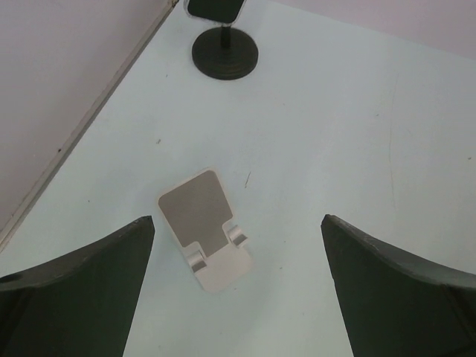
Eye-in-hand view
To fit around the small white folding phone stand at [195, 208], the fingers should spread 56 mm.
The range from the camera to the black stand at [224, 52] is 483 mm.
